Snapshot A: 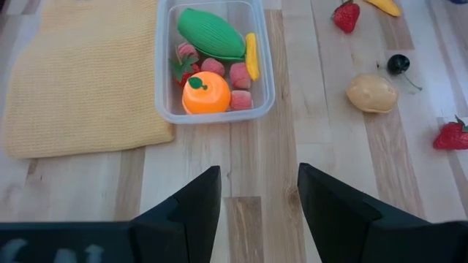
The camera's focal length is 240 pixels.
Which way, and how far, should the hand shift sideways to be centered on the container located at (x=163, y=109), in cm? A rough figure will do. 8 centimetres to the left
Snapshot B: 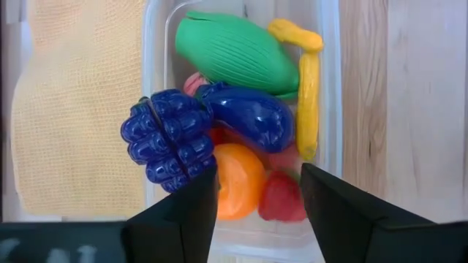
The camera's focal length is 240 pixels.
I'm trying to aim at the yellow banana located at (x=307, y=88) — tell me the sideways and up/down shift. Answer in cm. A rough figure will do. 3 centimetres to the right; 3 centimetres up
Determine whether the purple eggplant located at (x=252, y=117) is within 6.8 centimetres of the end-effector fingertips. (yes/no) Yes
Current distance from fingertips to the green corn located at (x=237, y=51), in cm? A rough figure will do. 8 centimetres
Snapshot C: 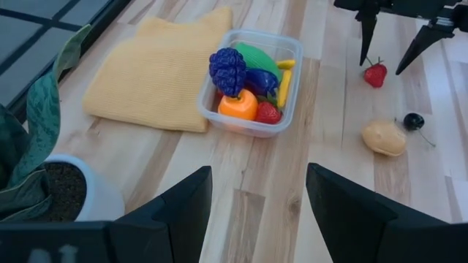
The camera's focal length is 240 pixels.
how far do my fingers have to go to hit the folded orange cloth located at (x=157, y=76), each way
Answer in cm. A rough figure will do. 13 centimetres to the left; 2 centimetres up; 27 centimetres forward
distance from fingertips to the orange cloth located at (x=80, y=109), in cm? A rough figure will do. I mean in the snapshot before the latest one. 18 centimetres
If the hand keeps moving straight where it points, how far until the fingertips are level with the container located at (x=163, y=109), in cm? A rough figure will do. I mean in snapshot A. 13 centimetres
